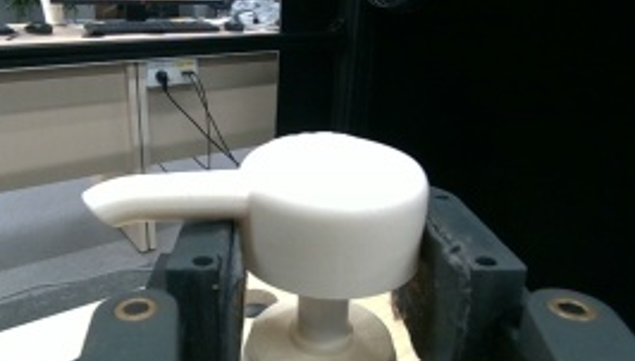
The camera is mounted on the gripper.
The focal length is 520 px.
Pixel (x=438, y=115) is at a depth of 1.36 m.
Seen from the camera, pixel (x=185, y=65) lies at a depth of 1.61 m.
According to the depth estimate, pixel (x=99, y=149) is 1.59 m from the camera.
